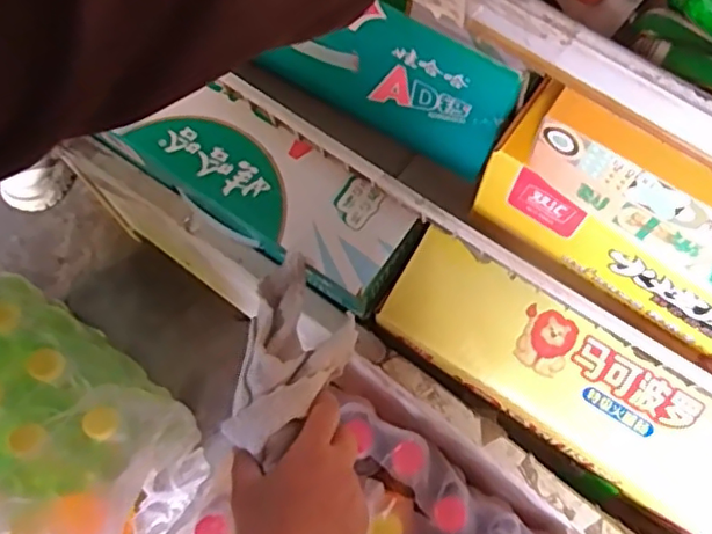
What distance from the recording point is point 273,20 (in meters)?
0.213

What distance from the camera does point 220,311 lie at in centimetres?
90.2

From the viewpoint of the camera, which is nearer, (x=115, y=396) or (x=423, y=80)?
(x=423, y=80)

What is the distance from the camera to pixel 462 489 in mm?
645

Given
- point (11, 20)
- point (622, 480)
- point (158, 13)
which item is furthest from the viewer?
point (622, 480)

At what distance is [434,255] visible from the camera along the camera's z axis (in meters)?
0.563

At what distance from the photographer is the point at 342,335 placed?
500mm

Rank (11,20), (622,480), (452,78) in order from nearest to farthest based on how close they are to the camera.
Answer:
(11,20), (452,78), (622,480)

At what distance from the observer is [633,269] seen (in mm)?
427

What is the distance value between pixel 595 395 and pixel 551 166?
0.770 ft

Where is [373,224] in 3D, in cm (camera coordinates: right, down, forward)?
(1.6, -3.7, 56.2)

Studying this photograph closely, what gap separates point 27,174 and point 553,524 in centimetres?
79.4

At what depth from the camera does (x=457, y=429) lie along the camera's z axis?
0.591 meters

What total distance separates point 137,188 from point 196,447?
12.89 inches

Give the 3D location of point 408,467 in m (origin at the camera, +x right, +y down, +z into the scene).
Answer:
(0.051, 0.184, 0.646)

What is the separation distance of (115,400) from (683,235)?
54.2 cm

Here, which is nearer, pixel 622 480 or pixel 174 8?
pixel 174 8

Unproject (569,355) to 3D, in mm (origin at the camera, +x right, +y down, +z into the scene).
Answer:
(172, 69, 542)

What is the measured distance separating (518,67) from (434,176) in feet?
0.505

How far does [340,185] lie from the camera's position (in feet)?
1.865

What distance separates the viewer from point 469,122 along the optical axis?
468 millimetres

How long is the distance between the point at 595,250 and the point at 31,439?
0.537 meters

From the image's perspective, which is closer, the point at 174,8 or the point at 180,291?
the point at 174,8
